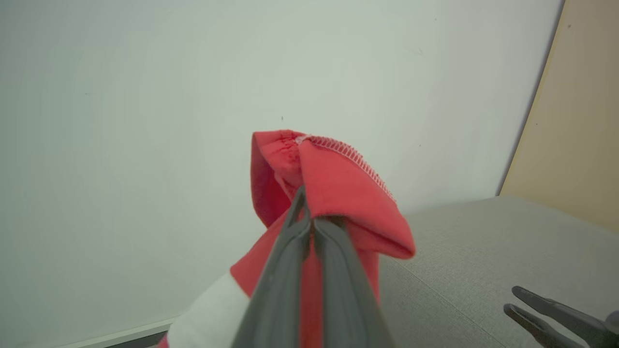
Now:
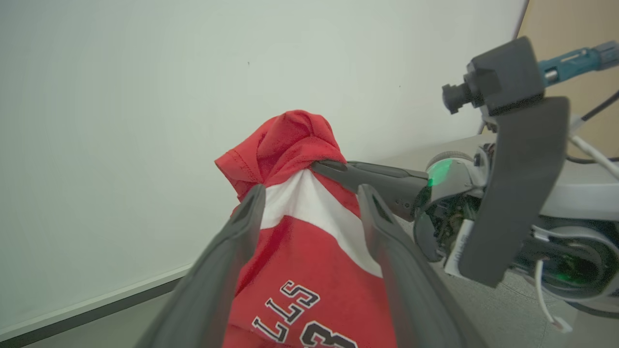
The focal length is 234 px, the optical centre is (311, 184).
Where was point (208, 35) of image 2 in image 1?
[251, 88]
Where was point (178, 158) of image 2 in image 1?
[206, 196]
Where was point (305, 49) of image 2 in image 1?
[336, 104]
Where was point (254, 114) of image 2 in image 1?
hidden
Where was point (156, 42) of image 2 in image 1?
[205, 90]
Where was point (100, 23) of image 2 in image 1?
[159, 70]
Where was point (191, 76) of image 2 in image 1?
[231, 122]
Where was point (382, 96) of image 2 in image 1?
[405, 151]
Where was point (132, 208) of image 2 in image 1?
[153, 240]
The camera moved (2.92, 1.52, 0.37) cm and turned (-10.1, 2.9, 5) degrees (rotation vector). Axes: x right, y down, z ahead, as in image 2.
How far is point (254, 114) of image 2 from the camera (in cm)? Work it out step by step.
Match in image 1: hidden, so can't triangulate
Estimated depth ≈ 58.8 cm
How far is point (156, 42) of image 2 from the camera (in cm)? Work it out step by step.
Match in image 1: (205, 90)
Lens distortion: too large to triangulate
Estimated depth ≈ 41.6 cm
